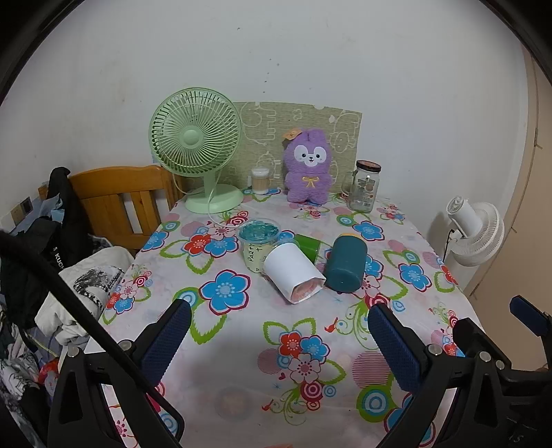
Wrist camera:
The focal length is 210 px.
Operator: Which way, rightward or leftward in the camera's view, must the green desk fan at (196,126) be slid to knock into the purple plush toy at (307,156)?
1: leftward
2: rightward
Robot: 2
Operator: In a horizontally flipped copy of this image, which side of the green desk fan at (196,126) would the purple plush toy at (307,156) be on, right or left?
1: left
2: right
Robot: 1
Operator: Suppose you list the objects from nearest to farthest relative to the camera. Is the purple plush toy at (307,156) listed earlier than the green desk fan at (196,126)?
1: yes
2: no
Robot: 2
